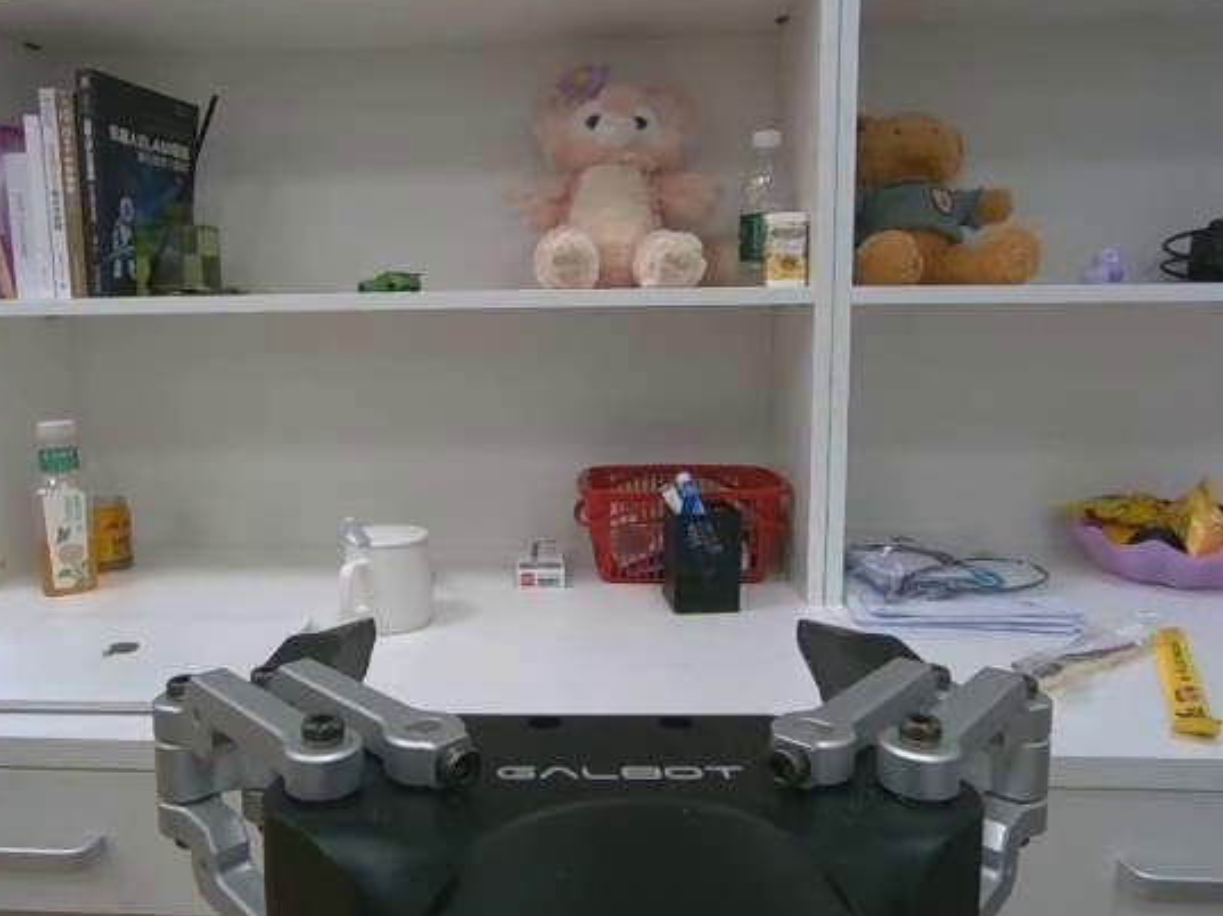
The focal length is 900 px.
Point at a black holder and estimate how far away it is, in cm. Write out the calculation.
Location: (704, 552)
Edges: (702, 516), (702, 611)
Apparent span = 611 − 516 = 95 px
Actual span ≈ 10.5 cm
Depth = focal length × actual span ÷ apparent span = 900 × 10.5 ÷ 95 = 99.5 cm
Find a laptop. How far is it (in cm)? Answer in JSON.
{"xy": [46, 664], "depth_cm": 81.1}
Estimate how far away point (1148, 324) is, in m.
1.143
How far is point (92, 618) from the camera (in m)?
0.930
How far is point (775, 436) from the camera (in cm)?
116.0
